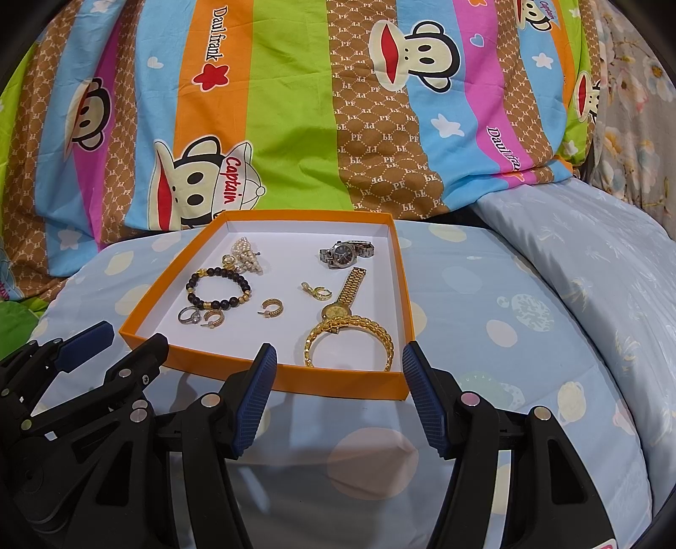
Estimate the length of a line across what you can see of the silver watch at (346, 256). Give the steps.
Physical span ≈ 2.5 cm
Opposite edges: (346, 241), (347, 267)
Apparent span = √((347 − 346)² + (267 − 241)²) = 26 px
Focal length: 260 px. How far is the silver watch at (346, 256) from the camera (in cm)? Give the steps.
Distance = focal length × physical span / apparent span = 260 × 2.5 / 26 = 25.0 cm
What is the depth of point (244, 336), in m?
0.187
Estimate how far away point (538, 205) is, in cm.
31.0
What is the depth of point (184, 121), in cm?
32.2
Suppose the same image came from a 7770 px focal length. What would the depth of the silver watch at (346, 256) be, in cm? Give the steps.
Distance = focal length × physical span / apparent span = 7770 × 2.5 / 26 = 747.1 cm
